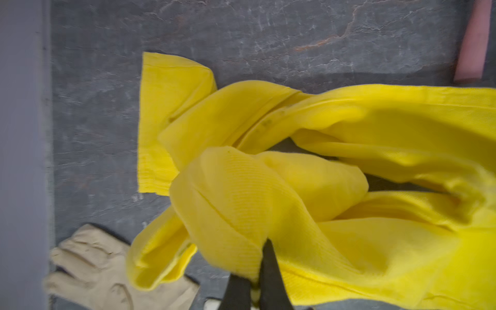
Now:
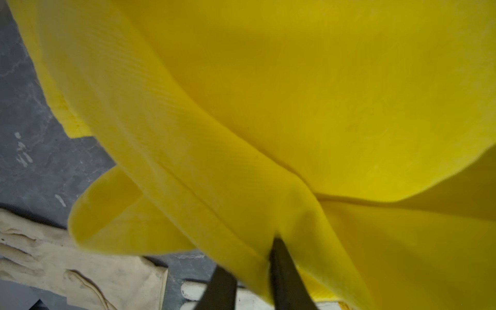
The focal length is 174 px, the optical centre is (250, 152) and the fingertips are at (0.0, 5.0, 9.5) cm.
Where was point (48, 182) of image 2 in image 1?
[144, 213]
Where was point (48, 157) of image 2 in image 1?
[155, 198]
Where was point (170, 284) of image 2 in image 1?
[195, 302]
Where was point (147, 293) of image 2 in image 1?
[175, 308]
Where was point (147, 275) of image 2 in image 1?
[184, 290]
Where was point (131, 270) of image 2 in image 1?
[170, 286]
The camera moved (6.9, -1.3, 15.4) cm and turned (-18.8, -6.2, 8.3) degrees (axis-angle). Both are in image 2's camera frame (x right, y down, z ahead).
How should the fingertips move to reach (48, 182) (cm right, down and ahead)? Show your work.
In image 1: (144, 213)
Lens distortion: small
Corrected for the turn = (144, 213) rotated by (18.8, 6.2, -8.3) degrees = (179, 164)
Shift in x = 179 - 48 = 131 px
Pixels from centre = 179 - 250 = -71 px
Depth = (focal length * move right - pixels from centre * move ahead) / shift = (174 * 6.9 - (-71) * 15.4) / 131 = (1200.6 - (-1093.4)) / 131 = 2294 / 131 = 17.5 cm
Right of the camera: about -20.3 cm
Down from the camera: about 2.8 cm
From the fingertips = (right, down, depth) - fingertips = (-20.3, 2.8, 17.5) - (0.0, 5.0, 9.5) = (-20.3, -2.2, 8.0) cm
Would closing now pinch that exact spot? no
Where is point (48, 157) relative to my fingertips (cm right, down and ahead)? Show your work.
In image 1: (155, 198)
Lens distortion: small
Corrected for the turn = (155, 198) rotated by (18.8, 6.2, -8.3) degrees = (184, 150)
Shift in x = 184 - 48 = 136 px
Pixels from centre = 184 - 250 = -66 px
Depth = (focal length * move right - pixels from centre * move ahead) / shift = (174 * 6.9 - (-66) * 15.4) / 136 = (1200.6 - (-1016.4)) / 136 = 2217 / 136 = 16.3 cm
Right of the camera = (x - centre x) * depth / focal length = (48 - 250) * 16.3 / 174 = -18.9 cm
Down from the camera = (y - centre y) * depth / focal length = (157 - 152) * 16.3 / 174 = 0.5 cm
From the fingertips = (right, down, depth) - fingertips = (-18.9, 0.5, 16.3) - (0.0, 5.0, 9.5) = (-18.9, -4.5, 6.8) cm
Would closing now pinch that exact spot? no
